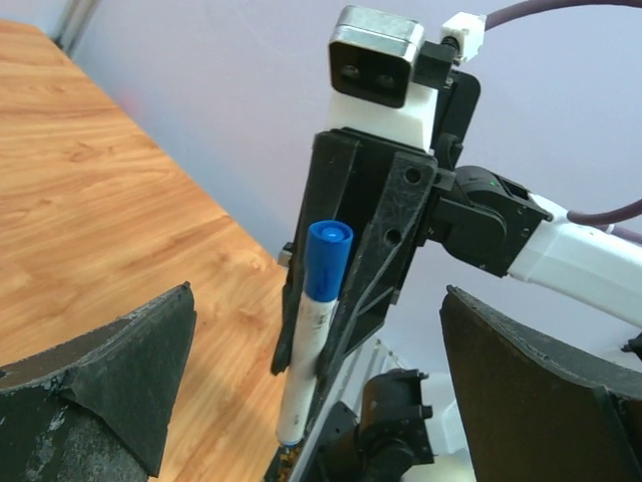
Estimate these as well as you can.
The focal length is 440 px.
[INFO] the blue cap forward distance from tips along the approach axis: 1.1 inches
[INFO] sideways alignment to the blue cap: Right 0.2 inches
